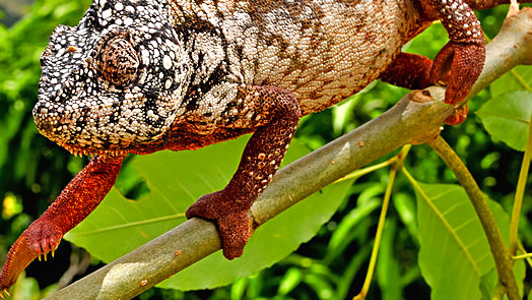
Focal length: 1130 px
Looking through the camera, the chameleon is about 36 cm away.
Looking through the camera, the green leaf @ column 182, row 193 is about 45 cm away.
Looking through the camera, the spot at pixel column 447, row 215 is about 51 cm away.
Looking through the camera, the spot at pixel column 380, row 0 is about 38 cm away.
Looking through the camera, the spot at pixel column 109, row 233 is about 44 cm away.
